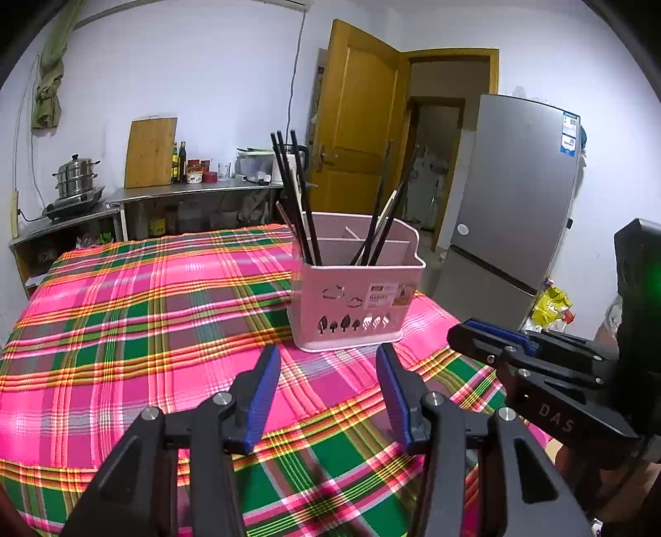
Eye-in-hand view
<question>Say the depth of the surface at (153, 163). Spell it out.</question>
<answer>one thousand one hundred twenty-seven millimetres</answer>
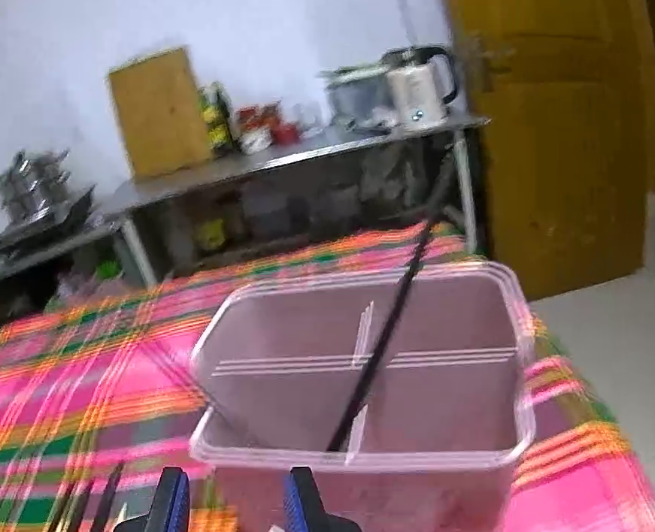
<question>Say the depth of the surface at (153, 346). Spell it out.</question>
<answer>four hundred eighty-five millimetres</answer>
